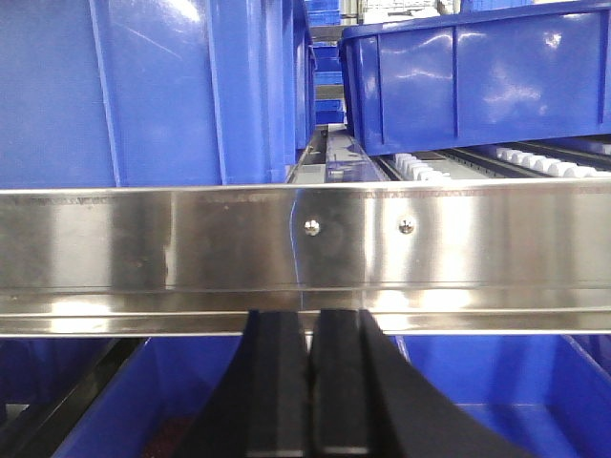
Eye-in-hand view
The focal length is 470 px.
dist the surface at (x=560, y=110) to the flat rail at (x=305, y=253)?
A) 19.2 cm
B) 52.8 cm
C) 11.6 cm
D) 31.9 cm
B
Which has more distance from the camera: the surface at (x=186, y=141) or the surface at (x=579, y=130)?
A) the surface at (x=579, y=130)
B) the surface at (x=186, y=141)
A
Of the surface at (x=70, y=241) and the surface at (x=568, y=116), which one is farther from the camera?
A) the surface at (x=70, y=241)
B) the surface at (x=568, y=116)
B
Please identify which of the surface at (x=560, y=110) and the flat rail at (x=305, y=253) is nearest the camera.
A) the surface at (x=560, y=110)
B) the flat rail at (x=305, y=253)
B
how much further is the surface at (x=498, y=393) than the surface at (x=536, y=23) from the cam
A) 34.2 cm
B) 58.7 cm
A
